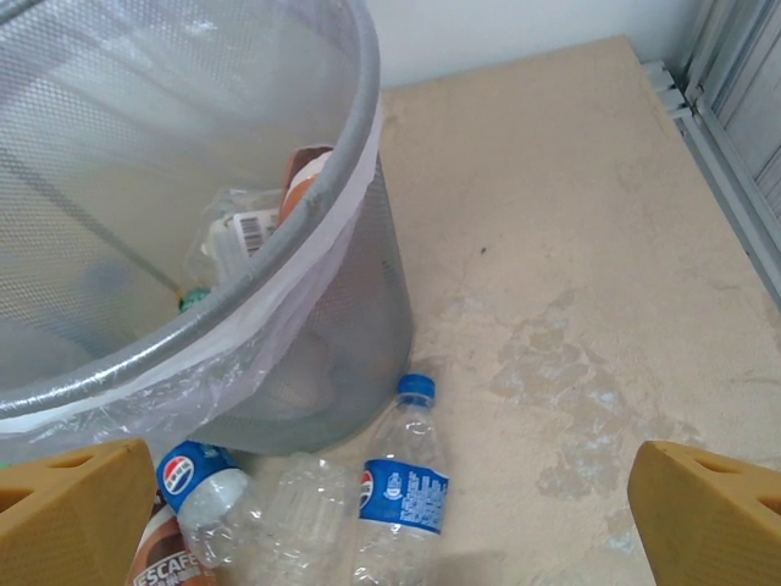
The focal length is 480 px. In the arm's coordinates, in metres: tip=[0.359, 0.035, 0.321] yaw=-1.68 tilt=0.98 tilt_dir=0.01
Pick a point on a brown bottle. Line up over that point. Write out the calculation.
Brown bottle: pixel (164, 562)
Where the gripper would land: (466, 531)
Error right in the picture ≈ -0.212 m
Error up in the picture ≈ -0.021 m
Picture right, in the arm's axes = (cos(yaw), sin(yaw)) = (cos(-1.68), sin(-1.68)) = (-0.109, -0.994)
Picture up, in the arm's axes = (-sin(yaw), cos(yaw)) = (0.994, -0.109)
Move = error right * picture right + error up * picture up = -0.212 * (-0.109, -0.994) + (-0.021) * (0.994, -0.109) = (0.002, 0.213) m
New position = tip + move = (0.359, 0.035) + (0.002, 0.213) = (0.361, 0.248) m
Length of the move = sqrt(0.002^2 + 0.213^2) = 0.213 m
Lined up before moving (within 0.02 m)? 0.213 >= 0.02, so no
